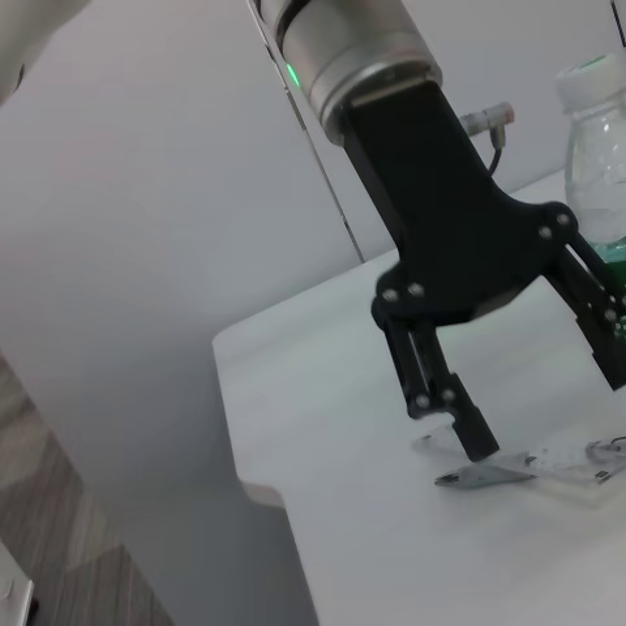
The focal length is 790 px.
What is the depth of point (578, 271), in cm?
34.2
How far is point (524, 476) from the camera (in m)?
0.41
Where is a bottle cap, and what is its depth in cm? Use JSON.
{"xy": [594, 81], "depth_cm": 38.3}
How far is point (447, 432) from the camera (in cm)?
49.0
